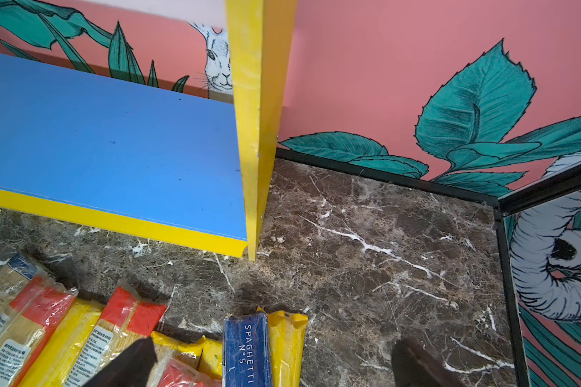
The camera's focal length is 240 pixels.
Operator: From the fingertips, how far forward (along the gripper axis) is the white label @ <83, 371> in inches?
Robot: Around 5.8 inches
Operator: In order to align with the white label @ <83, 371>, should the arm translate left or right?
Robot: Left
